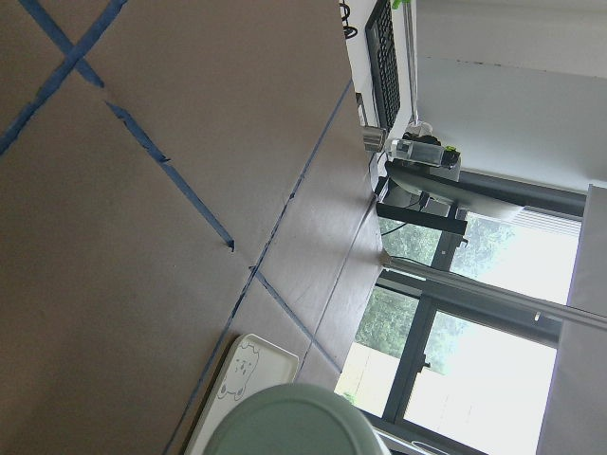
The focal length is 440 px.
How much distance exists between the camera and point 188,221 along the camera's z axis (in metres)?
0.480

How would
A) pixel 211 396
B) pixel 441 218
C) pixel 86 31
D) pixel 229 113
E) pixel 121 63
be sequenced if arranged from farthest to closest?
1. pixel 441 218
2. pixel 211 396
3. pixel 229 113
4. pixel 121 63
5. pixel 86 31

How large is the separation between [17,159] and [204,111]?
0.200 metres

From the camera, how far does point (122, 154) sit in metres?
0.377

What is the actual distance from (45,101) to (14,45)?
40mm

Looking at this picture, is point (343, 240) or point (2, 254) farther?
point (343, 240)

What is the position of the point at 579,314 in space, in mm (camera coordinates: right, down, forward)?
(779, 239, 1246)

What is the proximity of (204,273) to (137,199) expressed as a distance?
0.156 metres

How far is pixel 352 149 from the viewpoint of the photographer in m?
0.908

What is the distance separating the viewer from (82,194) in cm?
35.1

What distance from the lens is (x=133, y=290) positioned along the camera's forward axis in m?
0.431

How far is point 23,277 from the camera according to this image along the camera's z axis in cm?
32.3

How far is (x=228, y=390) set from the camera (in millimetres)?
672

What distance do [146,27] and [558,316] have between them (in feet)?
4.331

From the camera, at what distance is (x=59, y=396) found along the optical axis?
381 millimetres

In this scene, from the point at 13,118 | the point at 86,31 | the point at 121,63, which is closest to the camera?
the point at 13,118

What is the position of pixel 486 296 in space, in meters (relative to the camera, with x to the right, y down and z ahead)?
(0.559, 0.203, 1.354)

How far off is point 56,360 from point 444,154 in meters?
1.363

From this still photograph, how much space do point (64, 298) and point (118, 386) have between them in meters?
0.134

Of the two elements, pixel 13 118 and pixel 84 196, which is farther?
pixel 84 196

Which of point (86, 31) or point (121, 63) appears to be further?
point (121, 63)

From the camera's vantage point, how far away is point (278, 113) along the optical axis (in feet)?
1.959

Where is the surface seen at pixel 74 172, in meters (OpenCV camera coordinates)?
(-0.176, -0.045, 0.339)
